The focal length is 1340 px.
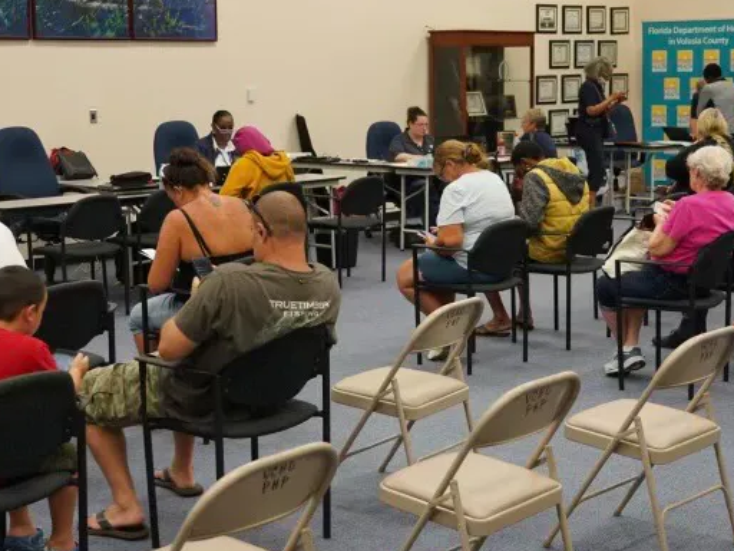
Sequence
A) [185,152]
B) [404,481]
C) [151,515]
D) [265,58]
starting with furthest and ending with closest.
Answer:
1. [265,58]
2. [185,152]
3. [151,515]
4. [404,481]

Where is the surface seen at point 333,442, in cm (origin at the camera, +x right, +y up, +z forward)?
(-14, -68, 546)

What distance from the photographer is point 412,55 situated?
13129 millimetres

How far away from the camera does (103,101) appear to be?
10670mm

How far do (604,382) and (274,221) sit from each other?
278cm

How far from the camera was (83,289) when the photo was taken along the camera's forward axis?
4.97 metres

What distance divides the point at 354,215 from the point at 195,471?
14.8 ft

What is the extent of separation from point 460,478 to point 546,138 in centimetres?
762

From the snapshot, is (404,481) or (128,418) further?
(128,418)

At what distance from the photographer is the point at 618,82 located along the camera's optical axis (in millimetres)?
15785

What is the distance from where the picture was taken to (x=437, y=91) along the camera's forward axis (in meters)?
13.3

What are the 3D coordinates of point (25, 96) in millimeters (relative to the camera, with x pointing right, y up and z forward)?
(-2570, 1342, 10184)

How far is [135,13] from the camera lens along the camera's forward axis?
10834 mm

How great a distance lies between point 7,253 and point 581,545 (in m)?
2.41

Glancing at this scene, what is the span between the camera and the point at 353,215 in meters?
9.42

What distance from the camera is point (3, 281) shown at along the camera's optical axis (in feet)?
12.2

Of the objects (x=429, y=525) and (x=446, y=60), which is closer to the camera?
(x=429, y=525)

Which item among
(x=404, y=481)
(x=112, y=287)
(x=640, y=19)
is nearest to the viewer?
(x=404, y=481)

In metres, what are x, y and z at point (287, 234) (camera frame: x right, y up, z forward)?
(-0.25, 0.13, 4.20)

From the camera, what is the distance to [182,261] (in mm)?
5544

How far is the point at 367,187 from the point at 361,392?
4.76m

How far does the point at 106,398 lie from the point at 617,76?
12358 mm

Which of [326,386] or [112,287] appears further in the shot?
[112,287]
